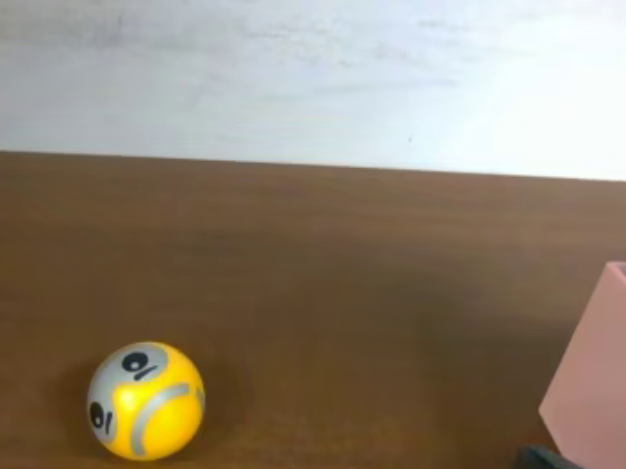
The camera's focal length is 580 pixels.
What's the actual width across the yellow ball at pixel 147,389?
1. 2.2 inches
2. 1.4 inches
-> 1
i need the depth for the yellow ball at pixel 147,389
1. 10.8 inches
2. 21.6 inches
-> 1
